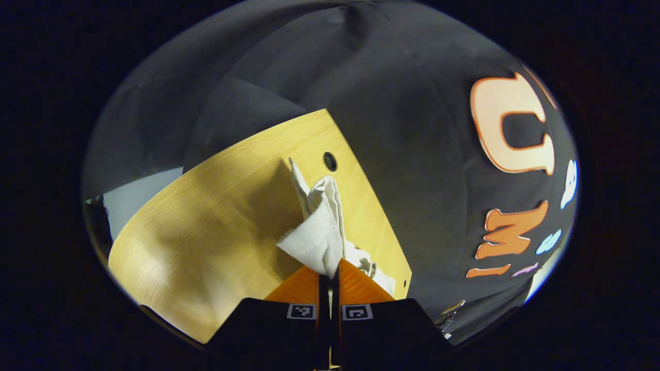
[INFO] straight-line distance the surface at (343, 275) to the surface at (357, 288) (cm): 1.9
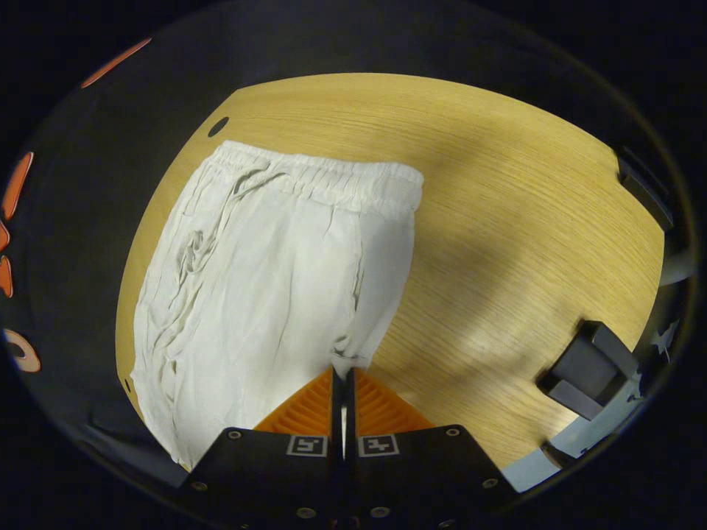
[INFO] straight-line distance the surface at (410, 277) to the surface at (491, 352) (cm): 7.4
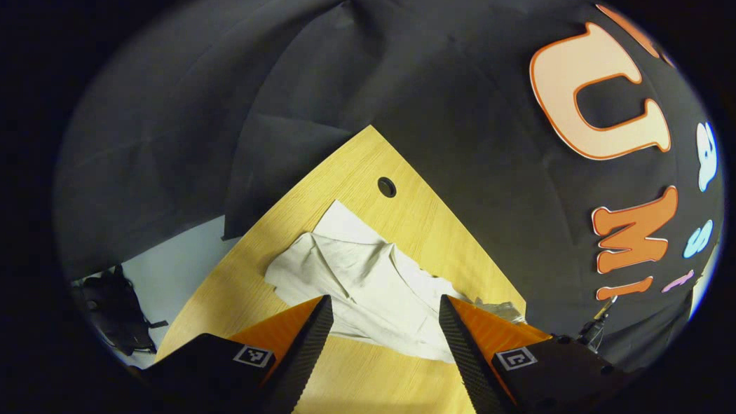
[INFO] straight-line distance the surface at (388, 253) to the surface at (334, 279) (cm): 10.1
